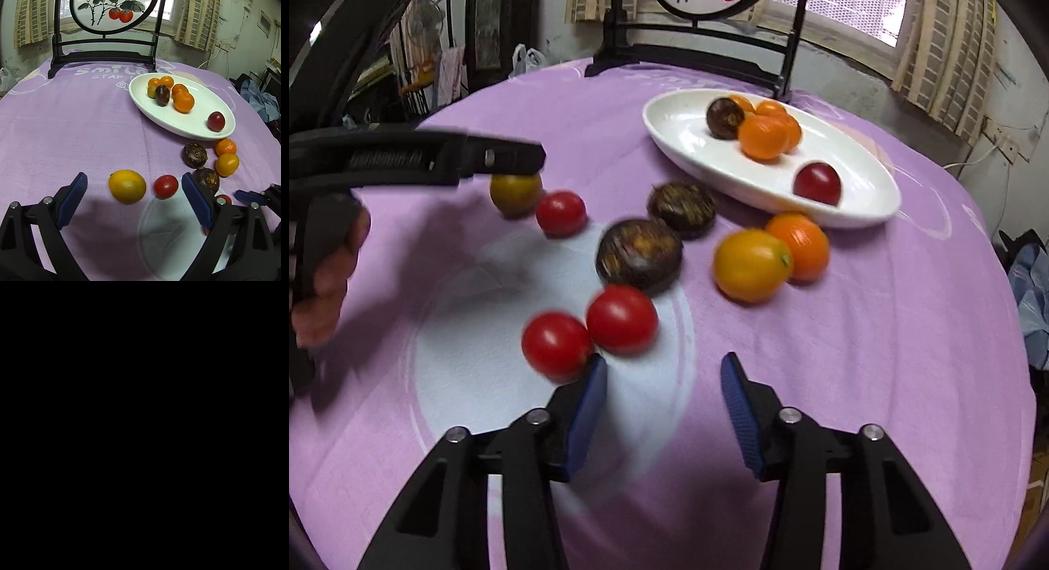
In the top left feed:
Question: How far away does the surface at (74, 135) sit from the point where this was shot? I need it in millimeters. Just the number.
Answer: 191

Question: depth from camera for the surface at (151, 116)
I need it in millimeters. Just the number.
Answer: 207

Question: Are the camera and the purple cloth at (69, 130) separated by more than 150 millimeters? Answer yes or no.
Answer: Yes

Question: What's the distance to the surface at (35, 156) from the camera position? I need it in millimeters. Just the number.
Answer: 152

Question: What's the depth of the surface at (130, 160) in this frame? I need it in millimeters. Just the number.
Answer: 182

Question: What's the camera's distance to the surface at (114, 204)? I need it in millimeters. Just the number.
Answer: 140

Question: Is the surface at (166, 177) in front of the surface at (146, 54), as seen from the camera? Answer yes or no.
Answer: Yes

